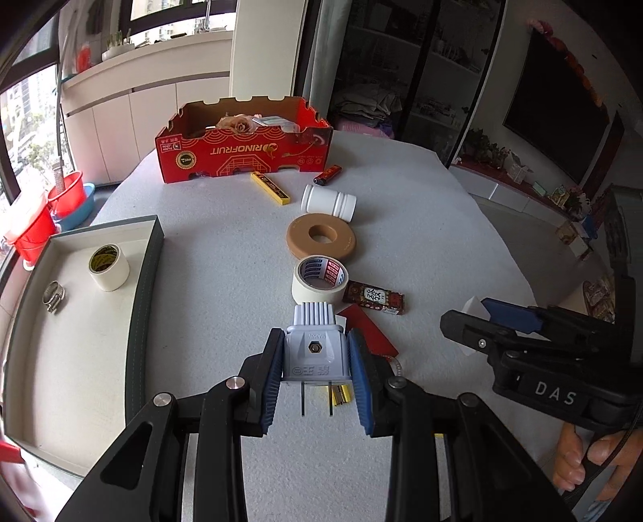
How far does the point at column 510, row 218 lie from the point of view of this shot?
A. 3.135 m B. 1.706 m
B.

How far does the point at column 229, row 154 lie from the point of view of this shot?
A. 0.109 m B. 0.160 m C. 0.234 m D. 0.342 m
D.

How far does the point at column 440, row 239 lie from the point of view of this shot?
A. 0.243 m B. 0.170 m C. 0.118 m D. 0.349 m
D.

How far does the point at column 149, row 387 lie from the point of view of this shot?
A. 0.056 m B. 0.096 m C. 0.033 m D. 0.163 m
D.

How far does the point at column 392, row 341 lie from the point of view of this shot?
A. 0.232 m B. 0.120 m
A.

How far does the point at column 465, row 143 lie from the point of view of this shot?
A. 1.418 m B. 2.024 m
A.

